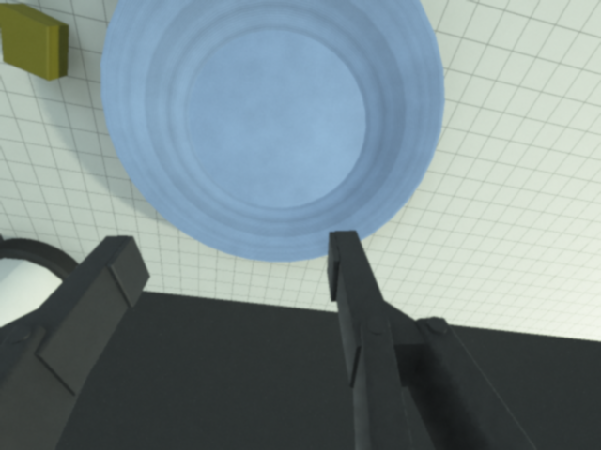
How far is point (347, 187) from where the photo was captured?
26.1 centimetres

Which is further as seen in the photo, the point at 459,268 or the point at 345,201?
the point at 459,268

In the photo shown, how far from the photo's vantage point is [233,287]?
34.4 centimetres

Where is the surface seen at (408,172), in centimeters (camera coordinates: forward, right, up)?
(23.9, 8.8, 4.3)

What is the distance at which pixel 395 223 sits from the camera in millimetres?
295

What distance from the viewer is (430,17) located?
194 millimetres

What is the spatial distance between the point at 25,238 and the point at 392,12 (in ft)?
1.24

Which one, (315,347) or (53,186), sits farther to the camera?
(315,347)

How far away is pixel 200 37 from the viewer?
191 millimetres

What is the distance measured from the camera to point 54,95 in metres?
0.22

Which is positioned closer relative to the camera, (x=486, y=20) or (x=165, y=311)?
(x=486, y=20)

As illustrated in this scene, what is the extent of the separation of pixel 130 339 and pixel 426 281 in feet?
6.81

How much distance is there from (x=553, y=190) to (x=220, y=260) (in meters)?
0.34

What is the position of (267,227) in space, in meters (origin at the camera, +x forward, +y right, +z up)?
(0.280, -0.032, -0.002)

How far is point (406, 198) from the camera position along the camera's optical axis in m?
0.25

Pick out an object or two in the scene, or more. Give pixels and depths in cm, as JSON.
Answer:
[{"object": "plate", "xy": [273, 115], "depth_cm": 22.5}, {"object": "block", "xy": [34, 41], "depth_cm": 17.9}]

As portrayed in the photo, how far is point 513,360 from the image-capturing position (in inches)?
84.72

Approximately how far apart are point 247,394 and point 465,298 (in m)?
2.44
